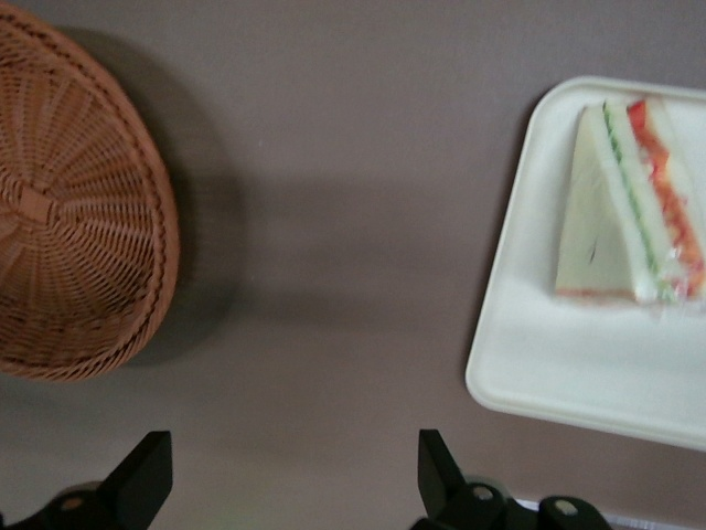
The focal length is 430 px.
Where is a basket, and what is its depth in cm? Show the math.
Location: (89, 232)
Endpoints: (89, 57), (89, 375)
Apparent size = 375 - 57 = 318 px
True size ~ 24.5 cm
Depth = focal length * true size / apparent size = 430 * 24.5 / 318 = 33.1 cm
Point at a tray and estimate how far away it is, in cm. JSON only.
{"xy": [621, 370], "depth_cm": 34.8}
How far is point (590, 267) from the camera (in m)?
0.289
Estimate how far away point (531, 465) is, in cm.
38.6
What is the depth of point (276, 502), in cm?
43.3
